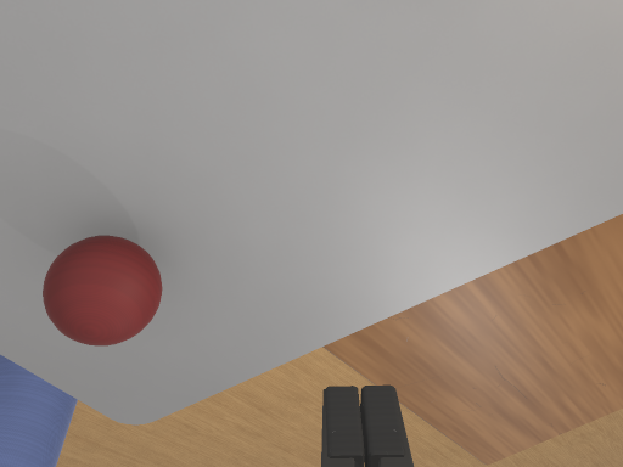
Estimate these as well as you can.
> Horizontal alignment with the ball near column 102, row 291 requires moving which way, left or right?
Left, that's it.
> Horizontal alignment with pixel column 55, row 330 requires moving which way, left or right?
Left, that's it.
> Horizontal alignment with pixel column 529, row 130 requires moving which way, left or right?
Right, that's it.
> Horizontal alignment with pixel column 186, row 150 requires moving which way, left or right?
Left, that's it.
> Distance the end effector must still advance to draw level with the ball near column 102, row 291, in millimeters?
About 47 mm.
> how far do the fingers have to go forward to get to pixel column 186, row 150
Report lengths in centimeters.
About 8.2 cm, forward only.
